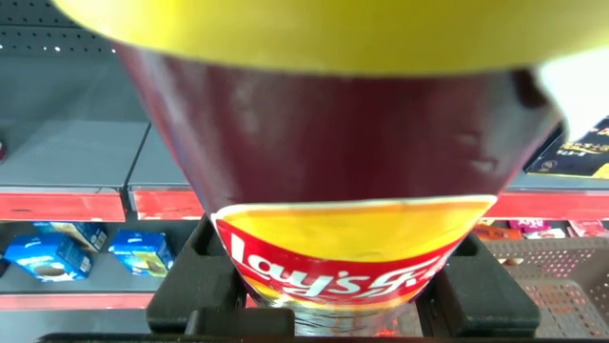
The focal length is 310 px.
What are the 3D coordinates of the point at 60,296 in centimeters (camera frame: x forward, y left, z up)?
(69.4, 54.2, -28.2)

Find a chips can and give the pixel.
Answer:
(332, 143)

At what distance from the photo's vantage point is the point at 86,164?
1.320 feet

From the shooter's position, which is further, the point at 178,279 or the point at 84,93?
the point at 84,93

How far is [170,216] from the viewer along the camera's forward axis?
1.238ft

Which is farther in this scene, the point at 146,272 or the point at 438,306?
the point at 146,272

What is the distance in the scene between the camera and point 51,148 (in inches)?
16.50

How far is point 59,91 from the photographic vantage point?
0.491 metres

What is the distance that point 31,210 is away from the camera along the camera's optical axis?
14.77 inches

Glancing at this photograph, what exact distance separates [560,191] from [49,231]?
2.930ft

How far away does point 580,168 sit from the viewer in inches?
15.06

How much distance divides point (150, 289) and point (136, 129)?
417 mm

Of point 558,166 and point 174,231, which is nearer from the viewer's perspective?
point 558,166

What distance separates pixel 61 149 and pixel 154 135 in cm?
12.1

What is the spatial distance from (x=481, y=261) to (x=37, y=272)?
0.862m

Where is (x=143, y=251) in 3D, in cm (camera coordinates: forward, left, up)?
(59.9, 30.7, -15.5)

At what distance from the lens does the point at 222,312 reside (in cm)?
7.0

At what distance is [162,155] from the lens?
0.414 m
